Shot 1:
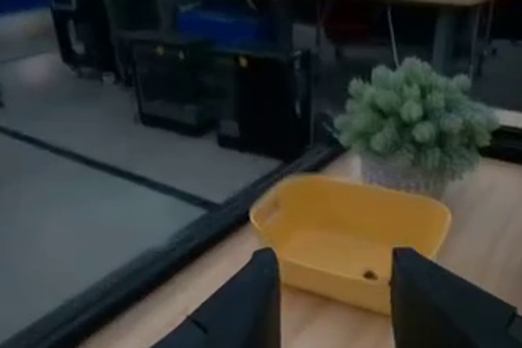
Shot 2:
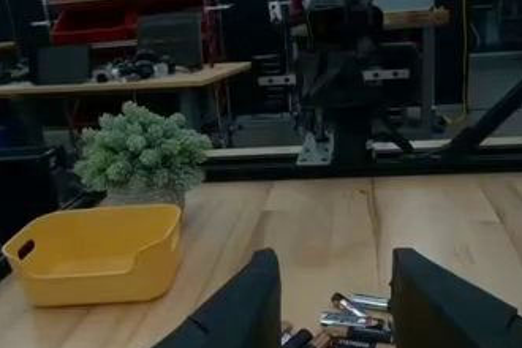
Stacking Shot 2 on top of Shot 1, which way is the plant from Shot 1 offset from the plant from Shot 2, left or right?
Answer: Right
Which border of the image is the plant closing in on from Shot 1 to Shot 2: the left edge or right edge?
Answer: Left edge
